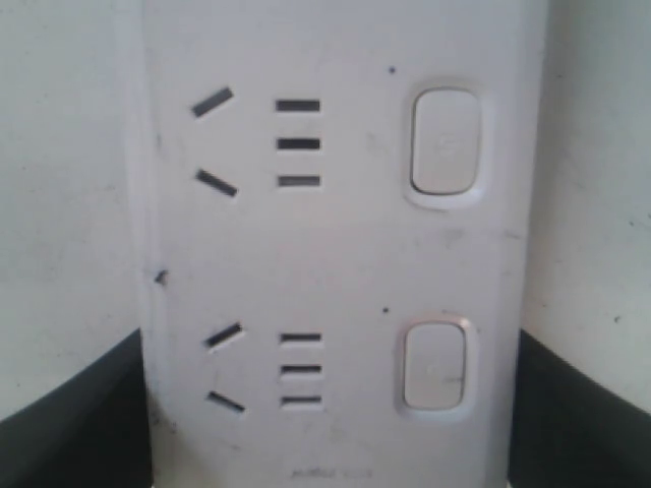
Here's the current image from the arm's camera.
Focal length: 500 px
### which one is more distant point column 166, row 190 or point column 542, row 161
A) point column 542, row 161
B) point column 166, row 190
A

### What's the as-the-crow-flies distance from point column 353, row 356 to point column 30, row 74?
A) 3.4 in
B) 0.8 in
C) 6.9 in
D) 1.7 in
A

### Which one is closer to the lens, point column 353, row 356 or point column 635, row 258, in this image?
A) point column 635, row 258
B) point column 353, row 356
B

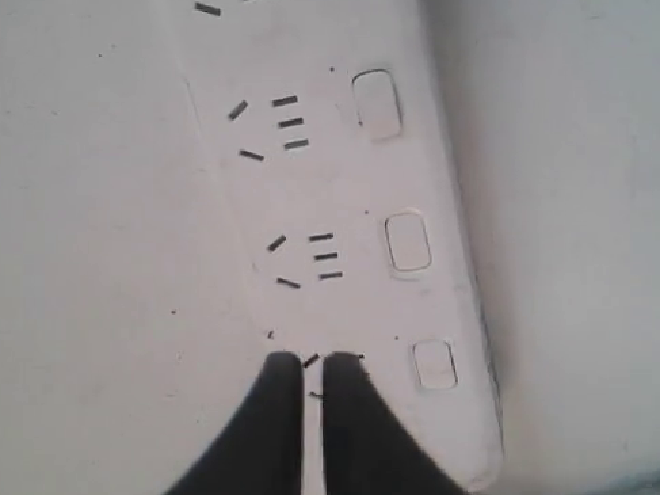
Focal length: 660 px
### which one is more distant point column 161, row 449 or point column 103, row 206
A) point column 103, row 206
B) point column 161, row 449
B

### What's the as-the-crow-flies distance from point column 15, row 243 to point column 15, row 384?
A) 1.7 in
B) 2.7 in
B

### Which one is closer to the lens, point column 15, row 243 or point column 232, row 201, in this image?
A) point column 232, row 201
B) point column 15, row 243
A

